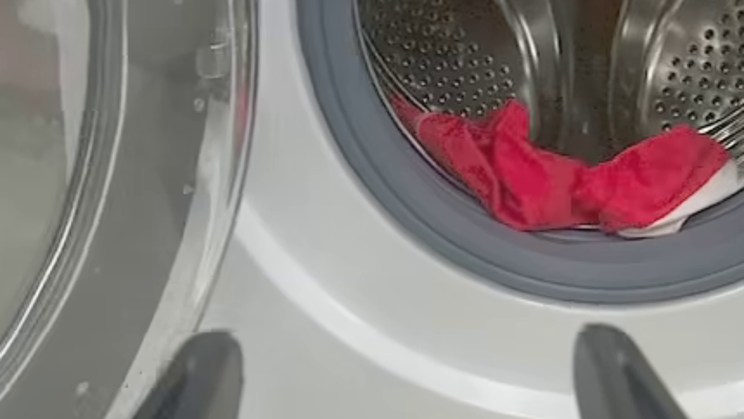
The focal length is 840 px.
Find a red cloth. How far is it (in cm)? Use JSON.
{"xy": [547, 194], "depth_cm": 51.9}
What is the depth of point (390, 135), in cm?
47.9
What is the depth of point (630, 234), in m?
0.509
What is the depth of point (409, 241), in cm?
48.9
